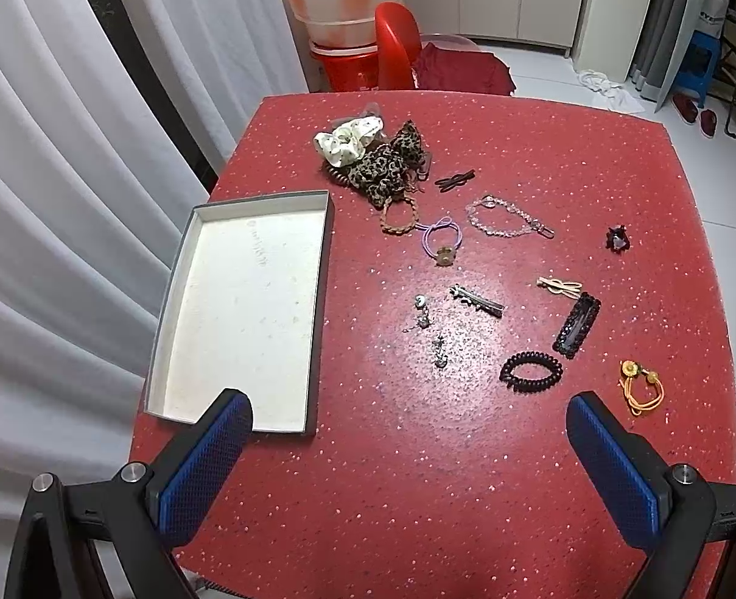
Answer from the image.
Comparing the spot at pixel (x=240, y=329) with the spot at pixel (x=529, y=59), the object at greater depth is the spot at pixel (x=529, y=59).
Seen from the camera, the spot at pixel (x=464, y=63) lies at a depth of 0.964m.
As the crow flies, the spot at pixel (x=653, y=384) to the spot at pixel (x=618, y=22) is 1.657m.
